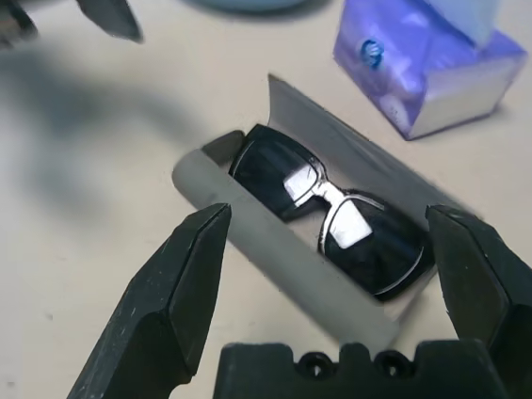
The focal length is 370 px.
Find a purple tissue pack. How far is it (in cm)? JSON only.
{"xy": [420, 71], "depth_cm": 25.8}
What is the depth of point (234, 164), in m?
0.238
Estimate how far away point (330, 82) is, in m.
0.319
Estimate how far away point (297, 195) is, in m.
0.222
